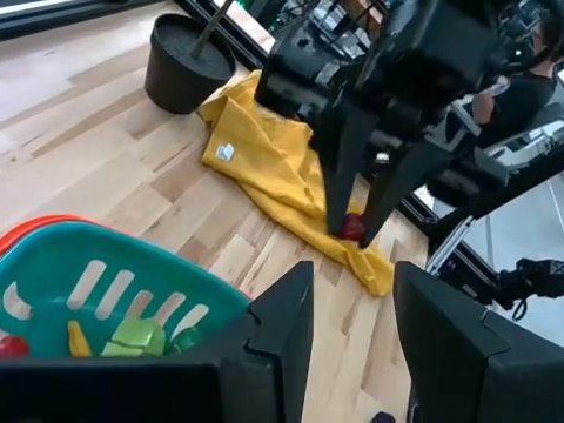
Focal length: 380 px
Operator question: how far should I jog the arm left/right and up/down to center on the small red ball @ (11, 348)? Reply in plain English.
Go 10.5 inches to the left and 5.9 inches down.

Would the hand remain short of the small red ball @ (11, 348) following a 10 inches forward move along its axis?
No

The basket @ (81, 274) within 7.1 inches of the fingers' ends?
No

